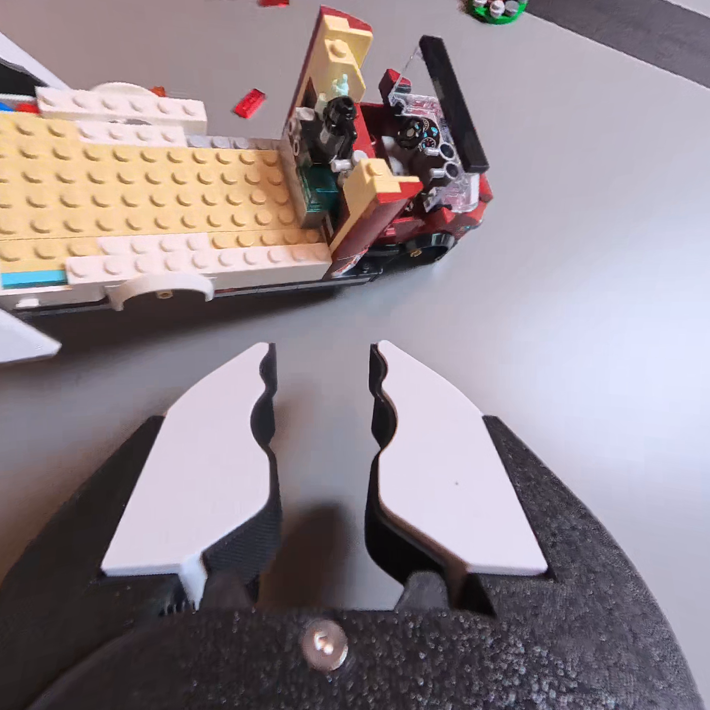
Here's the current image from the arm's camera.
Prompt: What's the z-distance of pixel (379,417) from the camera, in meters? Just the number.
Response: 0.104

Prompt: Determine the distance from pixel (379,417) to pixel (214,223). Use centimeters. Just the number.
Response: 8.2

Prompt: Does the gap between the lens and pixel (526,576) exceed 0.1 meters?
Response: no

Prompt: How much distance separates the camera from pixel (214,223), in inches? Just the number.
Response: 5.0

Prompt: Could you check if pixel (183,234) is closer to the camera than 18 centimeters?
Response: yes

